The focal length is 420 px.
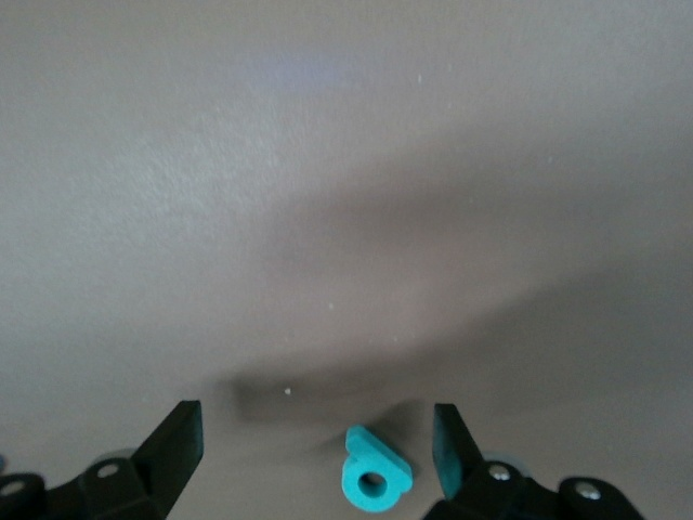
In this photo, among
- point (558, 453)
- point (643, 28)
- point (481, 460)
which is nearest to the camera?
point (481, 460)

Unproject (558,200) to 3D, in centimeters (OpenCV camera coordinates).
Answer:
(7.4, -2.1, 14.7)

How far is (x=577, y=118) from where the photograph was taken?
14.2cm

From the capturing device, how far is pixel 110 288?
16.1 centimetres

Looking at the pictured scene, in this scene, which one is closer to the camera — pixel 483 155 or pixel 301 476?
pixel 483 155

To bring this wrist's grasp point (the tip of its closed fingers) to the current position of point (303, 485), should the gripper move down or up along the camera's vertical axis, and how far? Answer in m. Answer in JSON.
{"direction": "down", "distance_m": 0.032}

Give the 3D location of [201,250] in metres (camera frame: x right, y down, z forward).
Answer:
(-0.055, -0.004, 0.157)

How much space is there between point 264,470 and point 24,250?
12.8 cm

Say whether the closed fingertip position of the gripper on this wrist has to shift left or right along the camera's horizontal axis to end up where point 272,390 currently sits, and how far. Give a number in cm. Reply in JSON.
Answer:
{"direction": "left", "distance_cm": 1.9}

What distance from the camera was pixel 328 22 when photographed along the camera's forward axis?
0.14 metres

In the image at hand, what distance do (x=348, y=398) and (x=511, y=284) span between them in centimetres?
7.6

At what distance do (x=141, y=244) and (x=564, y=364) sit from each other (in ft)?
0.55

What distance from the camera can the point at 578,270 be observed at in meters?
0.15

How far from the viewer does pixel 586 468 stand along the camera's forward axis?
164 mm

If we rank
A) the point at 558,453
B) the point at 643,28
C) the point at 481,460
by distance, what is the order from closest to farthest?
the point at 481,460 → the point at 643,28 → the point at 558,453

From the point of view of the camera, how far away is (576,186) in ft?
0.48

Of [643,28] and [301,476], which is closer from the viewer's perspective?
[643,28]

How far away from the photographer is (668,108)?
0.14 metres

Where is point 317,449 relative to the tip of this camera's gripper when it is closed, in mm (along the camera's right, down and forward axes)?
(-2, 16, 4)

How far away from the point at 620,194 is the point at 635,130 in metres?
0.02

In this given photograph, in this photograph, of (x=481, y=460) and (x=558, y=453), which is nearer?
(x=481, y=460)

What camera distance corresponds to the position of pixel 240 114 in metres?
0.15

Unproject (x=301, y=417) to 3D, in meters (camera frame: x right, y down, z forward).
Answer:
(-0.019, 0.062, 0.166)

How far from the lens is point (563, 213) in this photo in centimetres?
14.8

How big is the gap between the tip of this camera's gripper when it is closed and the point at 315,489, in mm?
35

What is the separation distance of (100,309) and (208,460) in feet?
0.25

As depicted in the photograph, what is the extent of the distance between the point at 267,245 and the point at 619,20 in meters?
0.14
